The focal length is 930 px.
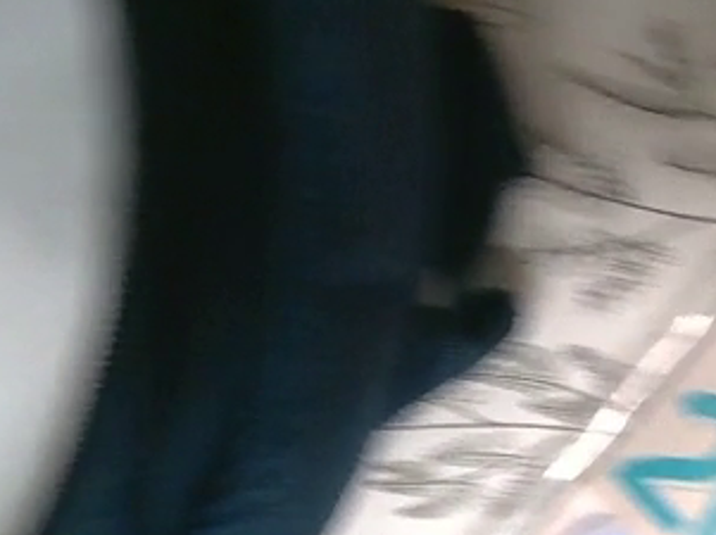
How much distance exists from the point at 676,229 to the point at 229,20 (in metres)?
0.080

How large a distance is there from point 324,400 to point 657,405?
0.061 metres

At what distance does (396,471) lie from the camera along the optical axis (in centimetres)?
18.2

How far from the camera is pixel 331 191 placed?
132mm

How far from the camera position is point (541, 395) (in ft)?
0.551

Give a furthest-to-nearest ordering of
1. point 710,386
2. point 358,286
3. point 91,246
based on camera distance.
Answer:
1. point 91,246
2. point 710,386
3. point 358,286

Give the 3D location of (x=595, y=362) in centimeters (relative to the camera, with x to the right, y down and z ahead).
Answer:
(4.3, 1.7, 16.3)

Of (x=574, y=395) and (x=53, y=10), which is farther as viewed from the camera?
(x=53, y=10)

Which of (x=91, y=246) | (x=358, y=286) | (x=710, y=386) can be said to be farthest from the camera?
(x=91, y=246)

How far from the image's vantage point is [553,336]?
0.165 meters

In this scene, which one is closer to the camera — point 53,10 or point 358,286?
point 358,286

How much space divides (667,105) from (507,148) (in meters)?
0.028

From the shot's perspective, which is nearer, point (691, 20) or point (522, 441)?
point (691, 20)

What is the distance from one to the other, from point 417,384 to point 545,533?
1.55 inches

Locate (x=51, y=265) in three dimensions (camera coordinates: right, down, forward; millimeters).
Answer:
(-58, 0, 190)

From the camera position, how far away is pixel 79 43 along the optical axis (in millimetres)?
191

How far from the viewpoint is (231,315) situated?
0.453ft

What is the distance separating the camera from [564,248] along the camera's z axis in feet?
0.532

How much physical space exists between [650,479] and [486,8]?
3.51 inches

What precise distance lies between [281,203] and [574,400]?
6.8 centimetres

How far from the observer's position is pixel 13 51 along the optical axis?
0.190 m

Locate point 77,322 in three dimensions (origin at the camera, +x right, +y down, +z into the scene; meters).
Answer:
(-0.054, 0.011, 0.190)

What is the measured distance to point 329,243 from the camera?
133 millimetres
